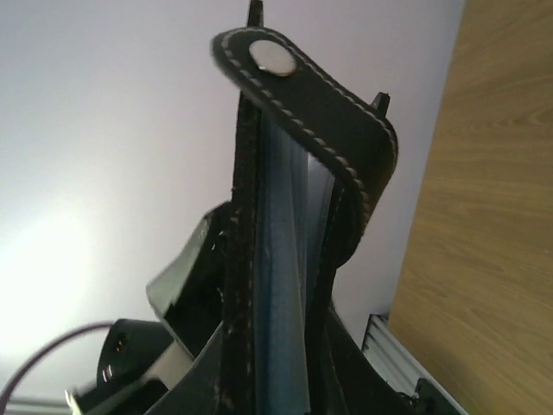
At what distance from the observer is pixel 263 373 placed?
63 mm

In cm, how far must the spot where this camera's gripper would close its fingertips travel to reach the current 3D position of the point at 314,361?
2.9

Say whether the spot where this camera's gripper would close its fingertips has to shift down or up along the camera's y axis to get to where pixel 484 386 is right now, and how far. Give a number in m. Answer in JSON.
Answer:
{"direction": "down", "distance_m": 0.204}

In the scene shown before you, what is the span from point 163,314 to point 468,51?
2.237 ft

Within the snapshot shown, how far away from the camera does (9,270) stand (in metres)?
0.661

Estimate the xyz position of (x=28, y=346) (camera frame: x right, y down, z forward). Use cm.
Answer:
(-51.4, 28.3, 69.0)

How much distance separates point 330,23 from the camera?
672mm

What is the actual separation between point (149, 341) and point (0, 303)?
2.058 feet

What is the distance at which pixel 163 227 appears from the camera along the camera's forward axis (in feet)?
2.242

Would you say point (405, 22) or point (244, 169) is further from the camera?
point (405, 22)

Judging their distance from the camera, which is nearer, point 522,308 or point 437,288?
point 522,308

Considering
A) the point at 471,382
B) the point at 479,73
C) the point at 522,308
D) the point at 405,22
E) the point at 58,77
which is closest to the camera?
the point at 522,308

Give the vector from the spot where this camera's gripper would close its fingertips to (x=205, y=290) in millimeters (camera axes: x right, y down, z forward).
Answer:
(-41, 13, 95)

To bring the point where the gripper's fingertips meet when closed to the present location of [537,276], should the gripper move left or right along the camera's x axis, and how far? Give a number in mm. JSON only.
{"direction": "right", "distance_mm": 311}

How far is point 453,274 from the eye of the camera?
1.781 feet

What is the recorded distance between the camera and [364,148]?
2.64 inches

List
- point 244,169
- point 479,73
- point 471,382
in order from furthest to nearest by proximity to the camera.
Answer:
point 479,73 > point 471,382 > point 244,169

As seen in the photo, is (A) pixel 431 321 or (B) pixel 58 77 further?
(B) pixel 58 77

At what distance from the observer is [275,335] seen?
0.214 feet

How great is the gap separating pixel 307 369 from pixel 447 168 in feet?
2.067

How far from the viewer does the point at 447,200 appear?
59.3 centimetres

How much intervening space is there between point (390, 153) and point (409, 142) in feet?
2.325

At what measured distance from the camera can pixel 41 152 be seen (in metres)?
0.635

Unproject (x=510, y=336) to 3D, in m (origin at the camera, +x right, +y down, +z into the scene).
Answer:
(0.293, 0.161, 0.422)

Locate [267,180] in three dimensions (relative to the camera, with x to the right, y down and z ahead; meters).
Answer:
(-0.002, -0.007, 0.078)

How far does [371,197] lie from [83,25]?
0.741 meters

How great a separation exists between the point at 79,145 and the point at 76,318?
0.354 meters
